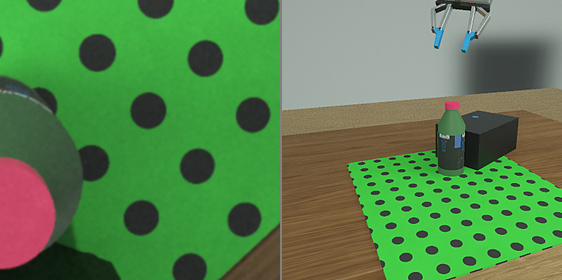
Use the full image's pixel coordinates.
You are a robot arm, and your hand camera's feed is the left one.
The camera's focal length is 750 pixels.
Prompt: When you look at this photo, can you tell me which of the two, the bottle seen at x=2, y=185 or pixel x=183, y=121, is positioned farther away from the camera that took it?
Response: Pixel x=183, y=121

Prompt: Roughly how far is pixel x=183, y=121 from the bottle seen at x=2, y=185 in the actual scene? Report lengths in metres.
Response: Roughly 0.186 metres

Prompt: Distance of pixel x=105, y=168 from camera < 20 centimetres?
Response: No

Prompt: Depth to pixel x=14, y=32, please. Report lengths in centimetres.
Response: Roughly 36.1 centimetres

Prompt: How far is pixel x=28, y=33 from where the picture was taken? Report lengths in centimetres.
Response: Roughly 36.3 centimetres

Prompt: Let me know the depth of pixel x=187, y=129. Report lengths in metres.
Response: Roughly 0.387 metres

